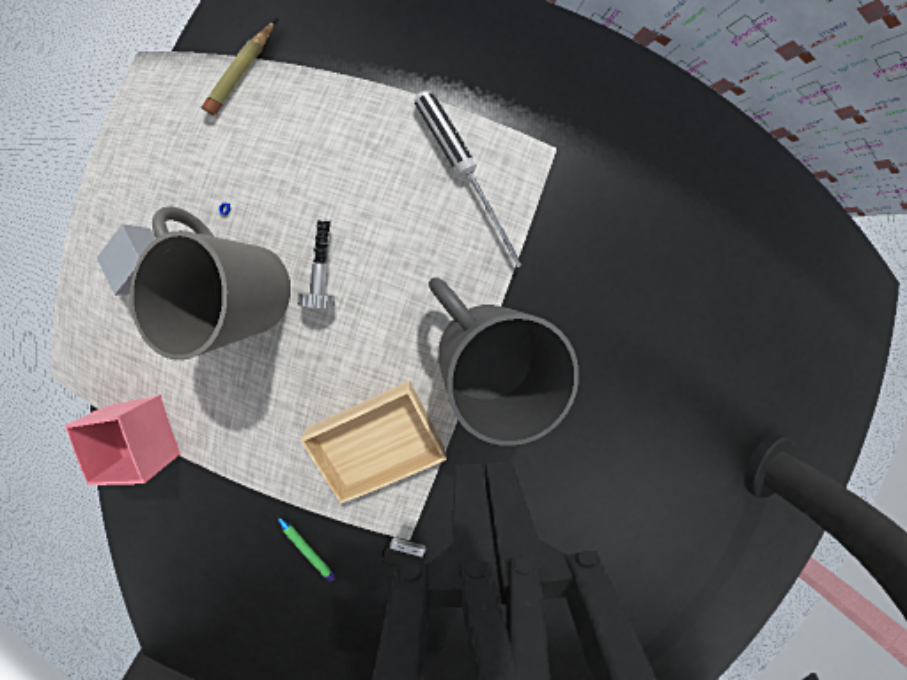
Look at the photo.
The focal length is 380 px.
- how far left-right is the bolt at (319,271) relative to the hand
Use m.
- left 0.106 meters
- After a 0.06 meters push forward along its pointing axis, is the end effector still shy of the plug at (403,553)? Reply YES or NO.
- YES
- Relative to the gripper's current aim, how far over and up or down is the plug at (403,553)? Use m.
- left 0.055 meters, then down 0.221 meters
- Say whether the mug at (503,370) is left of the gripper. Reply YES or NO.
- NO
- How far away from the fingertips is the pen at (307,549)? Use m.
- 0.298 meters
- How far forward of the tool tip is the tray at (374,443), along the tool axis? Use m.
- 0.166 meters
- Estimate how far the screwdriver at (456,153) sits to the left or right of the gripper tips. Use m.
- left 0.003 meters
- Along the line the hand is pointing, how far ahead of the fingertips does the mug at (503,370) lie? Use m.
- 0.186 meters
